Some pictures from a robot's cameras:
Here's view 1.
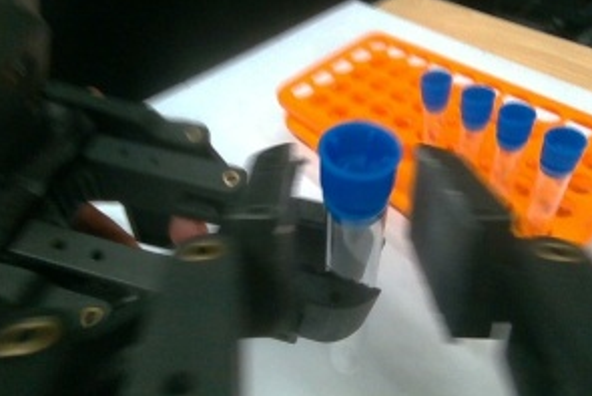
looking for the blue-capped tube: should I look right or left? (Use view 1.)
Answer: right
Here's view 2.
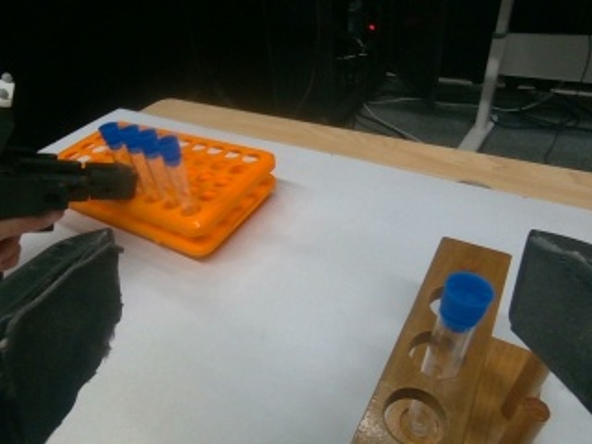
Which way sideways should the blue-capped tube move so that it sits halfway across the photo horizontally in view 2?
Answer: right
